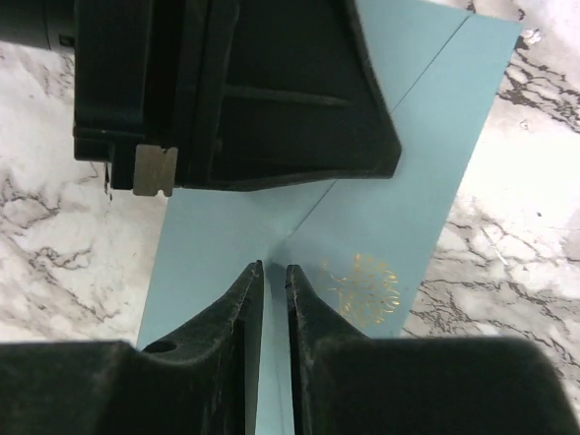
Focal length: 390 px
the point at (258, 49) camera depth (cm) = 9.3
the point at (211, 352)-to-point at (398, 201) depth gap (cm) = 8.2
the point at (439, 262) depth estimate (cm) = 15.2
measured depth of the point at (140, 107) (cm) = 6.4
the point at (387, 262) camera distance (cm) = 15.5
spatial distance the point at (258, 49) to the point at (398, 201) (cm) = 8.3
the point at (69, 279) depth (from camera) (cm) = 18.4
